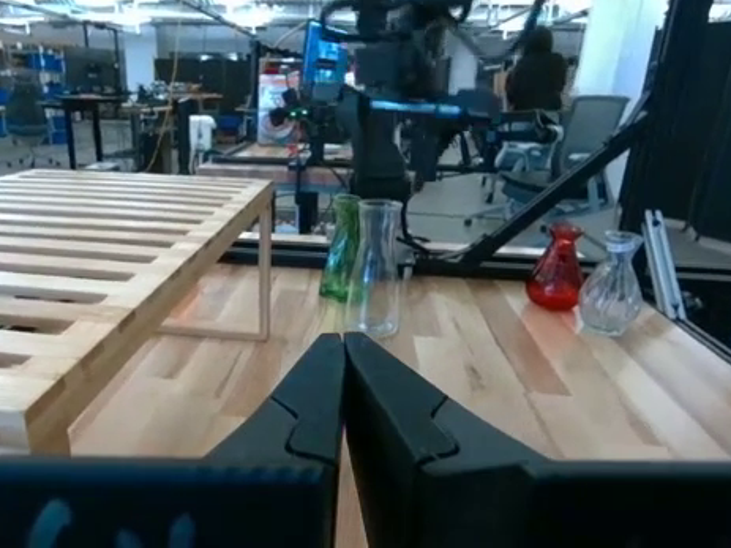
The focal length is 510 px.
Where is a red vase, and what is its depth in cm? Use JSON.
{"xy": [554, 281], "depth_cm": 63.8}
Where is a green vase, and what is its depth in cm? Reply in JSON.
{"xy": [340, 261], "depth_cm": 66.5}
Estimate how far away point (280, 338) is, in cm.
54.9
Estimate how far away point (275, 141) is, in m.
2.282
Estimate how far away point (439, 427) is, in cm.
6.5
